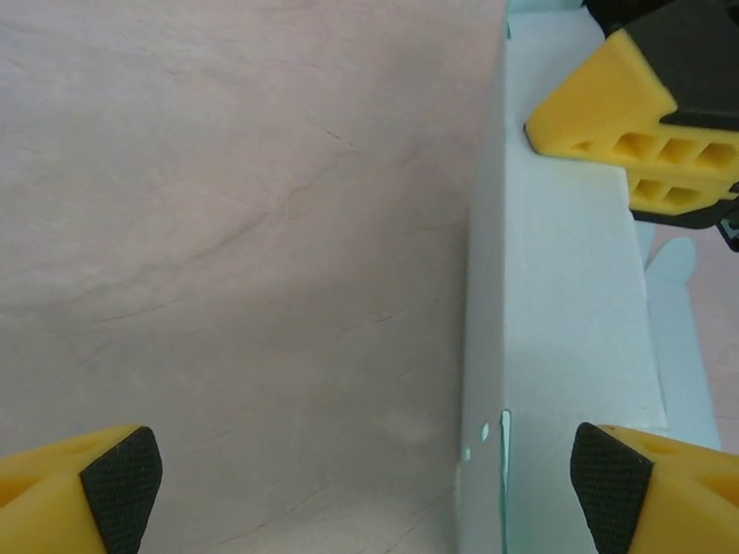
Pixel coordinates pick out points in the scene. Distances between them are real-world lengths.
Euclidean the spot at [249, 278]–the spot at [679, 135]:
0.163 m
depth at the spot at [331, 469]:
0.176 m
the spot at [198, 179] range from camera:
0.213 m
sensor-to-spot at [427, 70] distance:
0.336 m
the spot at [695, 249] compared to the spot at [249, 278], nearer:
The spot at [249, 278]
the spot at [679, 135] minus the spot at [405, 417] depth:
-0.070 m
